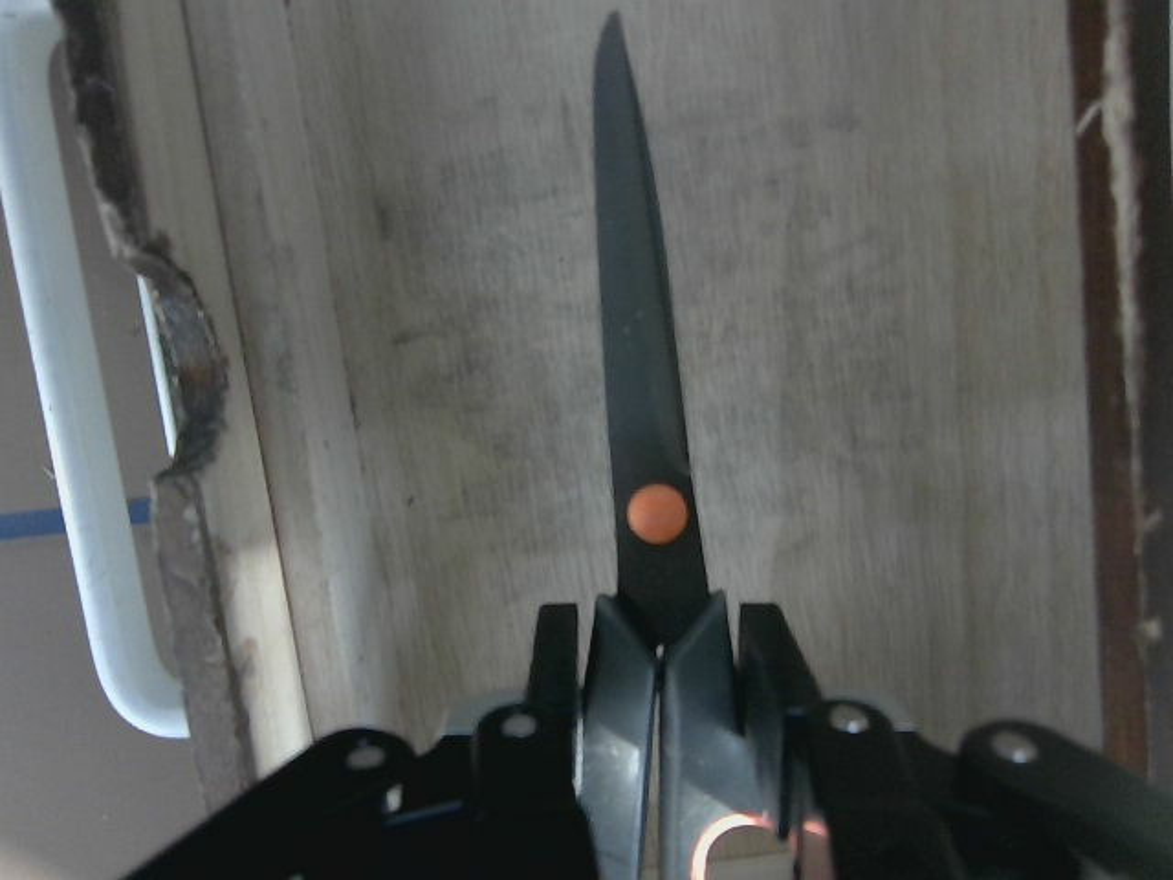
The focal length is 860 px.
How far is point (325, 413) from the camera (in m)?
0.196
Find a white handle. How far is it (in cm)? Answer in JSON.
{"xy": [143, 692], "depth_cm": 19.1}
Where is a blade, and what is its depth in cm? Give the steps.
Pixel: (662, 576)
Endpoints: (595, 58), (669, 642)
Size in pixels = √((669 - 595)² + (642 - 58)²) = 589 px
Real size ≈ 9.9 cm
Depth = focal length × real size / size in pixels = 860 × 9.9 / 589 = 14.5 cm
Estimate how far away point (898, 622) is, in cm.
23.0
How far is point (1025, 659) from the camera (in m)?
0.234
